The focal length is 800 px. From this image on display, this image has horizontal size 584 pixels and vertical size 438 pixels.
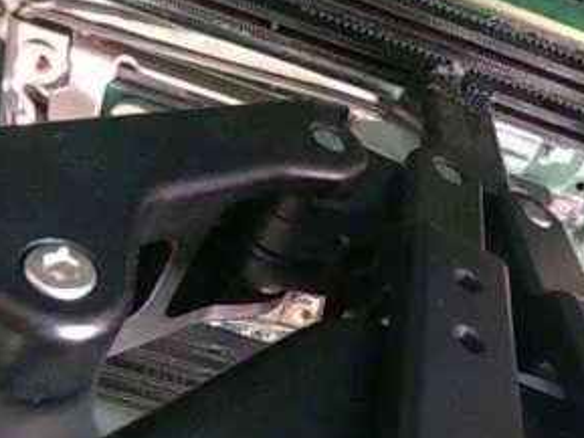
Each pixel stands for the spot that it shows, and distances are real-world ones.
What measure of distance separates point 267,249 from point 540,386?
0.135ft

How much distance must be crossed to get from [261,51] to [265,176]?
2.40 inches

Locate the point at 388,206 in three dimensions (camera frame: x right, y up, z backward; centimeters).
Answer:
(1.4, 0.2, -11.6)

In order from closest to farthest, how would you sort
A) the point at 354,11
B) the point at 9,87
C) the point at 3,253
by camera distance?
1. the point at 3,253
2. the point at 354,11
3. the point at 9,87

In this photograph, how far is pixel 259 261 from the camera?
4.40 inches

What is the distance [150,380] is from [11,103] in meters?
0.09

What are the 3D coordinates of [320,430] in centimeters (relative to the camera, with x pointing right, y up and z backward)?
(0.3, -1.9, -7.4)

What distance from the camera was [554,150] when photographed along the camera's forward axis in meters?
0.16

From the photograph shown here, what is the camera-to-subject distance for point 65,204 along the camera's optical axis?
82mm

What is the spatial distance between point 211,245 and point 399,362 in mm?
42

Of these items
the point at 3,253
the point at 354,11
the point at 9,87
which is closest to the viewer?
the point at 3,253

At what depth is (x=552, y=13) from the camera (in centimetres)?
11.2

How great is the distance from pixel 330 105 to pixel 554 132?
4.5 centimetres

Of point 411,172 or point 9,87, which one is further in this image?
point 9,87

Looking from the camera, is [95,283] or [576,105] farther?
[576,105]

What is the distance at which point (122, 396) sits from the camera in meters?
0.23

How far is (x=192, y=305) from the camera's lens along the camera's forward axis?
0.11m

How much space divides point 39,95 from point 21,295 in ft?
0.36

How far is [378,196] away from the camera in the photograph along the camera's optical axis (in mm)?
116

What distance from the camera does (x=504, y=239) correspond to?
11.6cm

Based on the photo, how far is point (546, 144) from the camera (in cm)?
16.2

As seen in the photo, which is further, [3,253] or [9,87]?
[9,87]

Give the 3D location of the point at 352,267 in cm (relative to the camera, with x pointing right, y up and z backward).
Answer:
(0.9, -0.7, -11.4)
